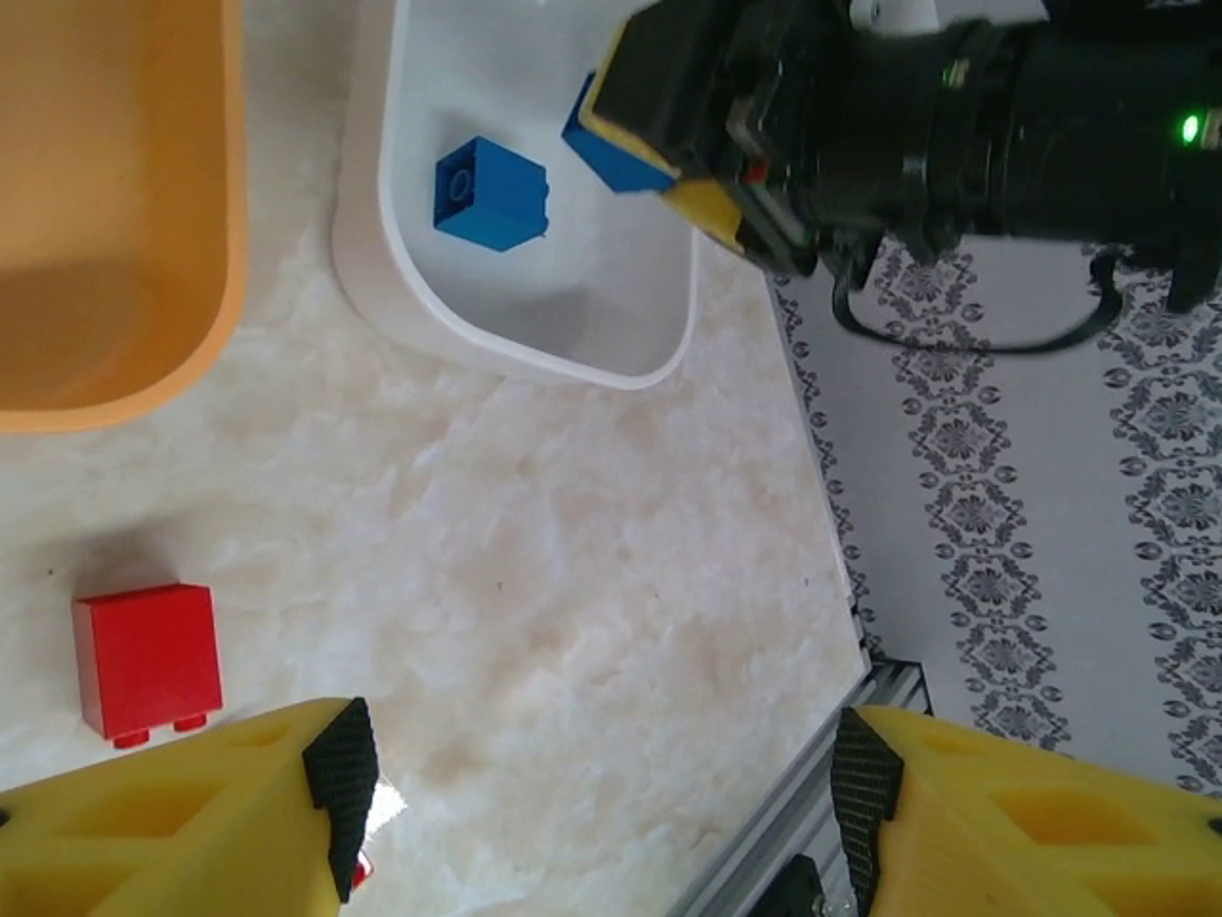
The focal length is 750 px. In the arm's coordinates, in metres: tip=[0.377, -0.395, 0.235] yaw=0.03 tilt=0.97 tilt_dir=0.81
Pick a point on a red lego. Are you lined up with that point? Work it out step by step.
Red lego: at (146, 644)
Going straight down, the gripper lands at: (159, 652)
Error right in the picture ≈ -0.003 m
Error up in the picture ≈ 0.002 m
Picture right, in the arm's axes = (cos(yaw), sin(yaw)) = (cos(0.03), sin(0.03)) = (1.000, 0.030)
Picture up, in the arm's axes = (-sin(yaw), cos(yaw)) = (-0.030, 1.000)
Move = error right · picture right + error up · picture up = -0.003 · (1.000, 0.030) + 0.002 · (-0.030, 1.000) = (-0.003, 0.002) m
Goal = tip + move = (0.377, -0.395) + (-0.003, 0.002) = (0.374, -0.393) m
Length of the move = √((-0.003)² + 0.002²) = 0.004 m
Lined up (within 0.02 m)? 0.004 < 0.02, so yes
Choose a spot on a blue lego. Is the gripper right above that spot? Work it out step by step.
Blue lego: at (489, 199)
Going straight down, the gripper lands at: (159, 652)
Error right in the picture ≈ 0.106 m
Error up in the picture ≈ 0.181 m
Picture right, in the arm's axes = (cos(yaw), sin(yaw)) = (cos(0.03), sin(0.03)) = (1.000, 0.030)
Picture up, in the arm's axes = (-sin(yaw), cos(yaw)) = (-0.030, 1.000)
Move = error right · picture right + error up · picture up = 0.106 · (1.000, 0.030) + 0.181 · (-0.030, 1.000) = (0.101, 0.184) m
Goal = tip + move = (0.377, -0.395) + (0.101, 0.184) = (0.478, -0.211) m
Length of the move = √(0.101² + 0.184²) = 0.210 m
Lined up (within 0.02 m)? 0.210 ≥ 0.02, so no
